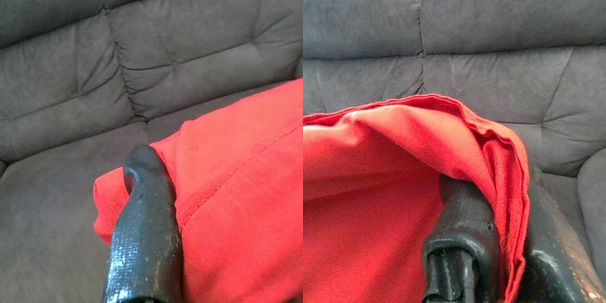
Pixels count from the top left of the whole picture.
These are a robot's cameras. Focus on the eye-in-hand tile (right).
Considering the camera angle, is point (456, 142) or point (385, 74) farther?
point (385, 74)

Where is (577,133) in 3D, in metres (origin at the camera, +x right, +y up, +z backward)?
(0.306, 0.045, -0.643)

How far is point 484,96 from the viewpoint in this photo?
706 millimetres

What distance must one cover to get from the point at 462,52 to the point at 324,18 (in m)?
0.477

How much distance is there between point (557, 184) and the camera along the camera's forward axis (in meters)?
0.642

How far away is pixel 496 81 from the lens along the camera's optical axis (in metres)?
0.688

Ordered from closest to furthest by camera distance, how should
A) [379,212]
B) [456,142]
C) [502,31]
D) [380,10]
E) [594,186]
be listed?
[456,142]
[379,212]
[594,186]
[502,31]
[380,10]

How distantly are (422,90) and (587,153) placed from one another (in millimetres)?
500

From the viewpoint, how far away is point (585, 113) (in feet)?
2.048

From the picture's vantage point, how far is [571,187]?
62.8cm

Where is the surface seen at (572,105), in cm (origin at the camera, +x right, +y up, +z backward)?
(29.1, 11.2, -63.2)

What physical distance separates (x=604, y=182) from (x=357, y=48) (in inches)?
31.35

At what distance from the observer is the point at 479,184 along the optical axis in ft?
0.202

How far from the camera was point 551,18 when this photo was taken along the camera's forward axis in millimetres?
596

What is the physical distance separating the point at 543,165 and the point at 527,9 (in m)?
0.387

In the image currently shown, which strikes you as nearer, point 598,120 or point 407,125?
point 407,125

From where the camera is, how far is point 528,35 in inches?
24.94
